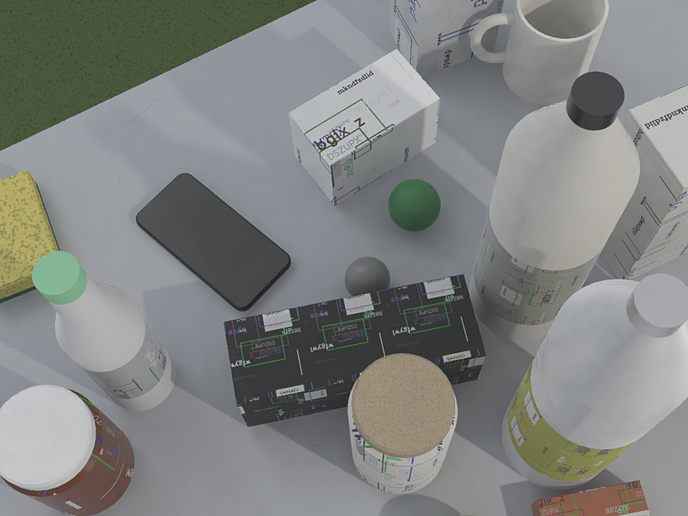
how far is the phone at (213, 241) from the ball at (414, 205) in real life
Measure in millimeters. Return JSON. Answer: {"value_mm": 183}
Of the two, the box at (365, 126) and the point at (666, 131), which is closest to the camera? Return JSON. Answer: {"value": "point at (666, 131)"}
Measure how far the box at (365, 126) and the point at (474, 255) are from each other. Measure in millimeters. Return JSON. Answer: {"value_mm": 152}
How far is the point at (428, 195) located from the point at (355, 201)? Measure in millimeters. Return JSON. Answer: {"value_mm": 80}
